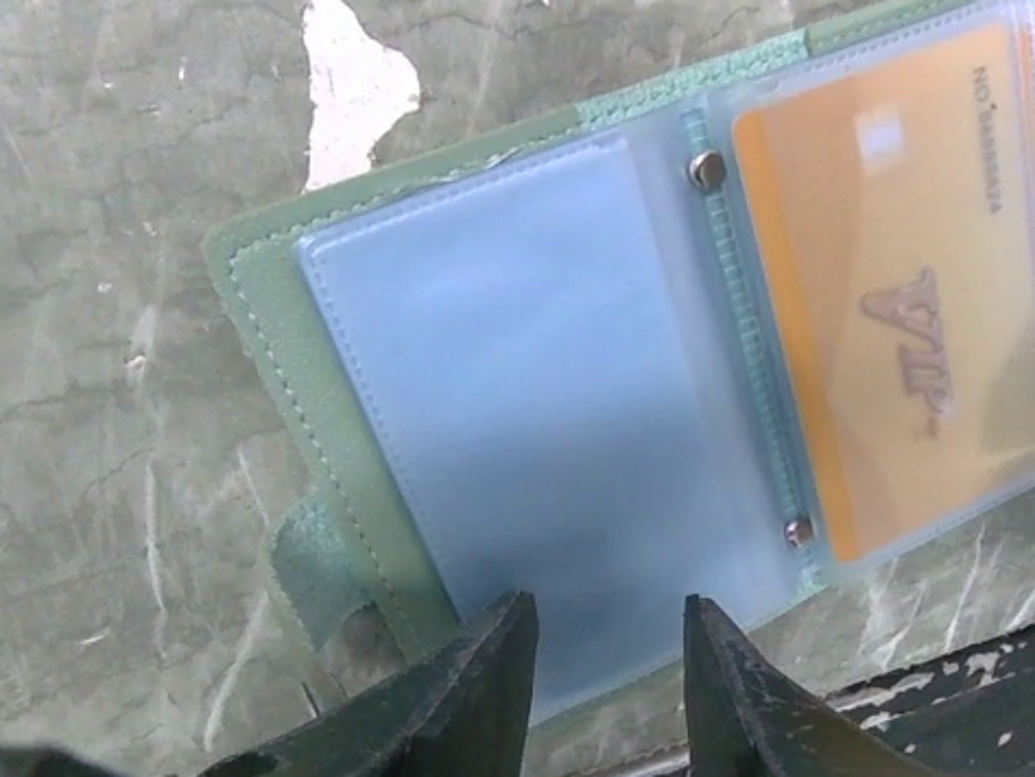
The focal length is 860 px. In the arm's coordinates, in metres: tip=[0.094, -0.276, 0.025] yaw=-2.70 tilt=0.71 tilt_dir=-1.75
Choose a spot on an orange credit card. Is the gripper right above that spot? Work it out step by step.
Orange credit card: pixel (891, 175)
Spot straight below the gripper: (619, 598)
Error right in the image ≈ 0.052 m
Error up in the image ≈ 0.075 m
Image right, in the arm's axes = (cos(yaw), sin(yaw)) = (cos(-2.70), sin(-2.70)) = (-0.904, -0.427)
Image up, in the arm's axes = (-sin(yaw), cos(yaw)) = (0.427, -0.904)
Move = error right * image right + error up * image up = 0.052 * (-0.904, -0.427) + 0.075 * (0.427, -0.904) = (-0.015, -0.090) m
New position = tip + move = (0.094, -0.276) + (-0.015, -0.090) = (0.079, -0.366) m
Length of the move = sqrt((-0.015)^2 + (-0.090)^2) = 0.091 m
Lined up (within 0.02 m)? 0.091 >= 0.02, so no
